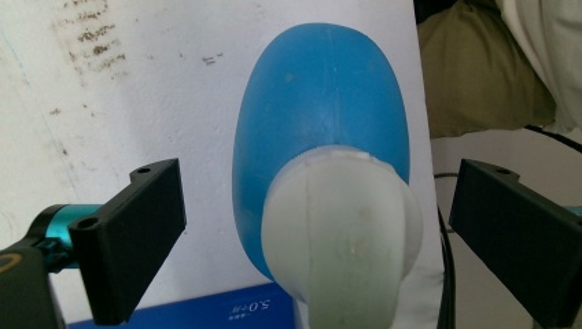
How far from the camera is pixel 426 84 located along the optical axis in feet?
1.224

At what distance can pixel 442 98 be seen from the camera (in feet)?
1.220

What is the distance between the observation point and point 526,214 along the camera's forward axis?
7.4 cm

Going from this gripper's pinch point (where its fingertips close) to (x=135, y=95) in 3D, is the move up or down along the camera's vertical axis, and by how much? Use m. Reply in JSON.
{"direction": "up", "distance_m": 0.061}

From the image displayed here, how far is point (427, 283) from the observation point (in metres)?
0.286

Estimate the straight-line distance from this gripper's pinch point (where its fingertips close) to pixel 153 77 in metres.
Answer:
0.179

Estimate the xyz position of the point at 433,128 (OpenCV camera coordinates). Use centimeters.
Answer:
(19.0, -4.9, 39.8)

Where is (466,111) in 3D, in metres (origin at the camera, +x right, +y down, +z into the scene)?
(0.220, -0.067, 0.373)

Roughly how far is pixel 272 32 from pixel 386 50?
0.295ft

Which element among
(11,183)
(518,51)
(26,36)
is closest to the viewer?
(26,36)

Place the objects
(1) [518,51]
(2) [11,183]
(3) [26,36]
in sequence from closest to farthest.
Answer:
1. (3) [26,36]
2. (2) [11,183]
3. (1) [518,51]

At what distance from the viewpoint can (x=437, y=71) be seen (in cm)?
36.6

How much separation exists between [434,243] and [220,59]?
24.7cm

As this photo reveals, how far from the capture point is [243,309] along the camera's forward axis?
0.804ft

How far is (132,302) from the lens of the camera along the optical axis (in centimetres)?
7.2

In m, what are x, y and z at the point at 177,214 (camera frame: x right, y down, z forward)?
(-0.038, 0.017, 0.100)

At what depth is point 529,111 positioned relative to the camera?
0.370m

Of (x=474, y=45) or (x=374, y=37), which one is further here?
(x=474, y=45)

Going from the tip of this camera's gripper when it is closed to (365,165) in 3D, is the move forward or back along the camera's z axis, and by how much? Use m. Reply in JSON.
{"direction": "back", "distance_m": 0.055}

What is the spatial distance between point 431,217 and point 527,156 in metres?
0.970

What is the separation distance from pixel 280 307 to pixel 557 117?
1.346 feet

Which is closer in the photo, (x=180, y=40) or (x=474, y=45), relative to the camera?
(x=180, y=40)

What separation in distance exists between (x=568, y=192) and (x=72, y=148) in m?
1.374

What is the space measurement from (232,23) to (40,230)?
0.640 feet

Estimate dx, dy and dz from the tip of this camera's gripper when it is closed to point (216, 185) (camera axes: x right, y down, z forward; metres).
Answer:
(-0.072, 0.010, 0.136)

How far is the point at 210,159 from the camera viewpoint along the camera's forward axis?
24.5 cm

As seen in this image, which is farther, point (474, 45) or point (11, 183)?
point (474, 45)
